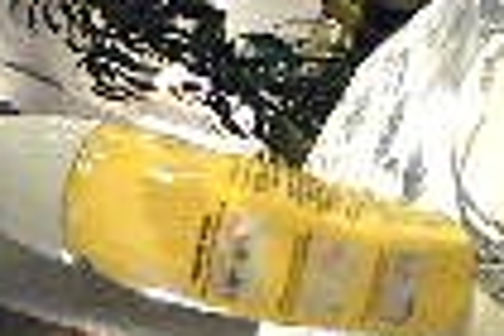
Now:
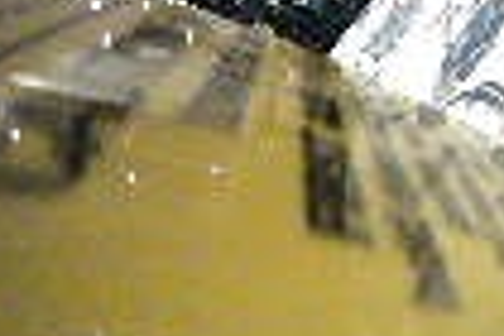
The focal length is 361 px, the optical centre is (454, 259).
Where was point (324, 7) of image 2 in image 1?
[323, 74]
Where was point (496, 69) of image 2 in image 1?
[396, 151]
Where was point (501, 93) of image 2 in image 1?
[396, 165]
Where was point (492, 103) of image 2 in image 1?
[393, 171]
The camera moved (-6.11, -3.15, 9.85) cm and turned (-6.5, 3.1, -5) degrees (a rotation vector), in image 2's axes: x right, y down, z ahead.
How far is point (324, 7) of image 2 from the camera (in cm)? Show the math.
In image 1: (323, 74)
Lens distortion: too large to triangulate
Depth ≈ 124.3 cm
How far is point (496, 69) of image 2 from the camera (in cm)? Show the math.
In image 1: (396, 151)
Lens distortion: too large to triangulate
Depth ≈ 12.9 cm
